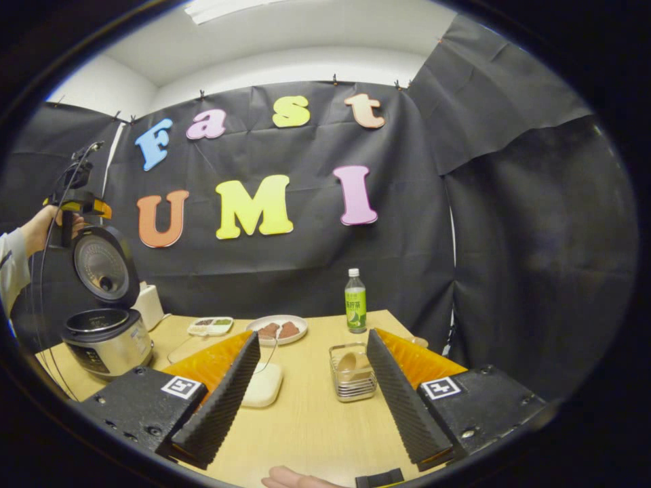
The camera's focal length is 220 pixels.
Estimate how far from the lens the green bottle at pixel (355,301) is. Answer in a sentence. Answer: Its depth is about 0.598 m.
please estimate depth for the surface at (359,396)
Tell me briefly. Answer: 0.287 m or so.
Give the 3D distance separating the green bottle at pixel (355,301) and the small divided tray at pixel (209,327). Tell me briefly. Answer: About 0.506 m apart.
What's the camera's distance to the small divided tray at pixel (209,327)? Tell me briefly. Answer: 0.630 m or so.
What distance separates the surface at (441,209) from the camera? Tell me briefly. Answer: 0.898 m, roughly.
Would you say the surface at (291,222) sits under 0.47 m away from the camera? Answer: no
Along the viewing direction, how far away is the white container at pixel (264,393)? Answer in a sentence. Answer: The white container at pixel (264,393) sits about 0.277 m away.
